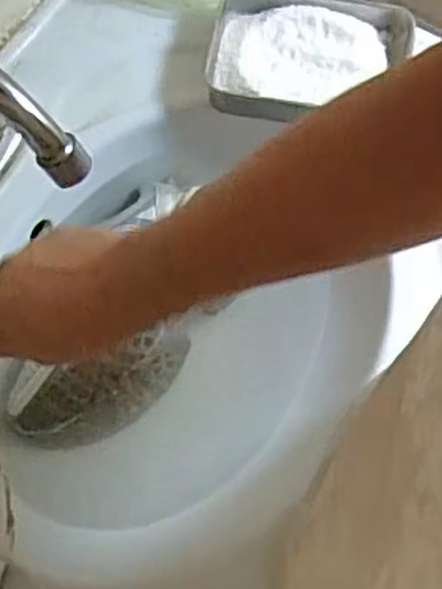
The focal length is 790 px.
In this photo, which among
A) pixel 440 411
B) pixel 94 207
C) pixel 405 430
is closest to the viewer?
pixel 440 411

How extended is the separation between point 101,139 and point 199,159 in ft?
0.282

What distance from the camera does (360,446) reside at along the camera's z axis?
315mm

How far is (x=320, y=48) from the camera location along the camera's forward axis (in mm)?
585

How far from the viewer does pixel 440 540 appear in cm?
21.8

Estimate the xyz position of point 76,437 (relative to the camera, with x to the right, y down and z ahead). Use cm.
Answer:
(-10.7, 10.4, 58.7)

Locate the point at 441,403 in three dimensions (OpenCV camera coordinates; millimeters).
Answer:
(63, 31, 236)

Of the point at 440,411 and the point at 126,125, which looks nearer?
the point at 440,411

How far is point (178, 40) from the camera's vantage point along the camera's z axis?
2.015ft

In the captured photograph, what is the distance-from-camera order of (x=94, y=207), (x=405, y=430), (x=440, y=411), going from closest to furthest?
1. (x=440, y=411)
2. (x=405, y=430)
3. (x=94, y=207)

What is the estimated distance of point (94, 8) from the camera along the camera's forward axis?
2.036ft

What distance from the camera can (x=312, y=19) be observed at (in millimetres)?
584

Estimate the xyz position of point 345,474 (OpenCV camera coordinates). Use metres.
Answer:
(0.048, 0.070, 0.321)

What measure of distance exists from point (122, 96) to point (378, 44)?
19.9 cm

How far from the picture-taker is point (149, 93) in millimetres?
604

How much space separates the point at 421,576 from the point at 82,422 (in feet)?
1.274

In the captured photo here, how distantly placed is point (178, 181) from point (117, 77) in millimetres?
98

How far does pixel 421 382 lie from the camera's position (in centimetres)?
25.7

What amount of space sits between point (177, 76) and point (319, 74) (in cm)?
11.3

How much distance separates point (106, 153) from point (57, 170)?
0.737 feet

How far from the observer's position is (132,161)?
621 millimetres

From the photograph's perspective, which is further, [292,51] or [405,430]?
[292,51]
